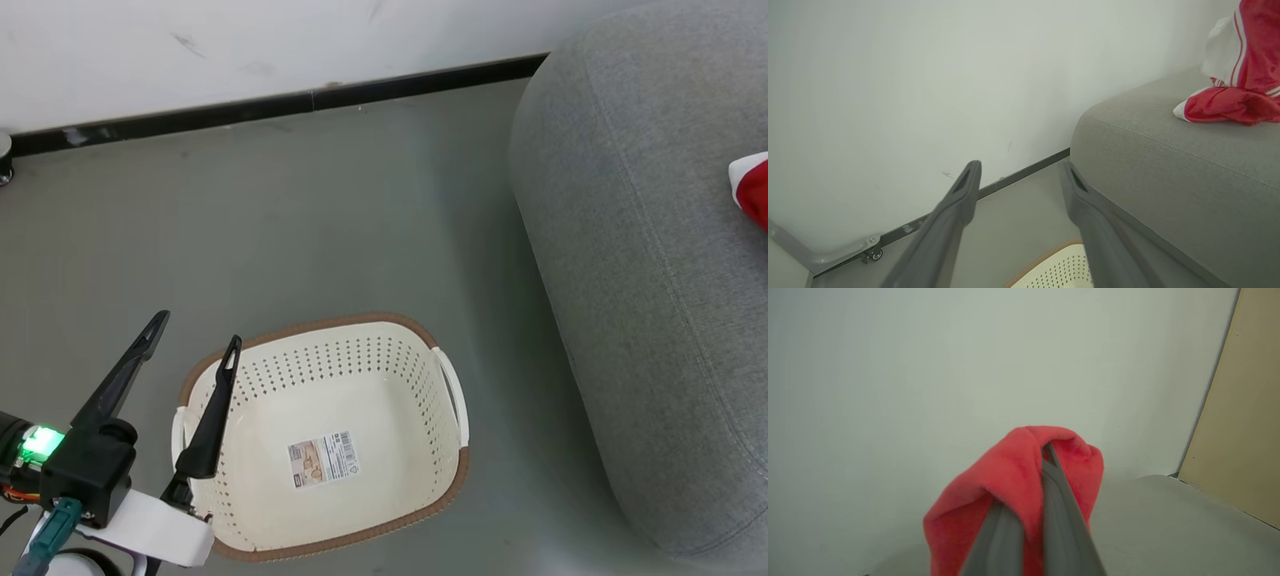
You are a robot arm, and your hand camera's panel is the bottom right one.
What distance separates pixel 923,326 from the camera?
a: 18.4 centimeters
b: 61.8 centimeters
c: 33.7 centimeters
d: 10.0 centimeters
c
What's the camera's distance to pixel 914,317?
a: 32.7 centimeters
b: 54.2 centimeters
a
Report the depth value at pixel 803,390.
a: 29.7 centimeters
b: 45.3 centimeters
a
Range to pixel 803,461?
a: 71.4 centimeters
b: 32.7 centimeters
b
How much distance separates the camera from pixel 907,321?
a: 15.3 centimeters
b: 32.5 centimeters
b
